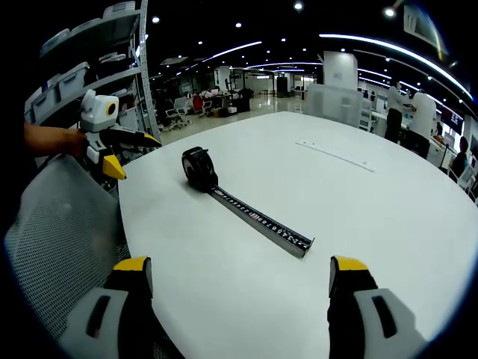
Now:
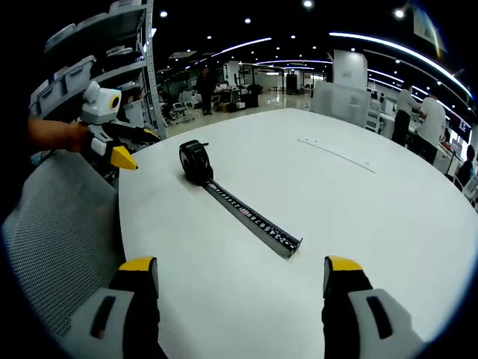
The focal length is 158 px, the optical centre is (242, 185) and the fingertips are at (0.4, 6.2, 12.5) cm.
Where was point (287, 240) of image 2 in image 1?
[300, 240]
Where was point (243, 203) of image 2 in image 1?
[252, 208]
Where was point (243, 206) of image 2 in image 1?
[253, 210]
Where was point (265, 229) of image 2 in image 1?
[277, 232]
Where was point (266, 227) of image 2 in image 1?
[278, 230]
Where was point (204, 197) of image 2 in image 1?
[209, 202]
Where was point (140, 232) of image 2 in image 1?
[142, 238]
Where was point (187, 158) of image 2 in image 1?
[192, 166]
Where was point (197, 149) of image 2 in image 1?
[202, 156]
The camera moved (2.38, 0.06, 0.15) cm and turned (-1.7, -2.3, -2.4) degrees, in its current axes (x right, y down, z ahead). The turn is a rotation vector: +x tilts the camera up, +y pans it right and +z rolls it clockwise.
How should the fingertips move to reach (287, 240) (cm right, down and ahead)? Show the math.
Match in image 1: (300, 240)
Lens distortion: too large to triangulate
Depth ≈ 19.8 cm
Right of the camera ≈ 6.1 cm
Down from the camera ≈ 7.4 cm
Offset = (right, down, depth) - fingertips = (6.1, 7.4, 19.8) - (0.4, 6.2, 12.5) = (5.7, 1.2, 7.3) cm
Would the fingertips close on that exact spot? no
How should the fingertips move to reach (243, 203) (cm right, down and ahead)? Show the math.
Match in image 1: (252, 208)
Lens distortion: small
Corrected for the turn = (252, 208) rotated by (1.7, 2.3, 2.4) degrees = (257, 204)
Parallax in x = 257 - 243 = 14 px
Pixels from centre = 257 - 242 = 15 px
Depth = (focal length * move right - pixels from centre * move ahead) / parallax = (158 * 2.38 - 15 * 0.15) / 14 = (376.04 - 2.25) / 14 = 373.79 / 14 = 26.7 cm
Right of the camera ≈ 0.2 cm
Down from the camera ≈ 3.2 cm
Offset = (right, down, depth) - fingertips = (0.2, 3.2, 26.7) - (0.4, 6.2, 12.5) = (-0.2, -3.0, 14.2) cm
Would the fingertips close on that exact spot? no
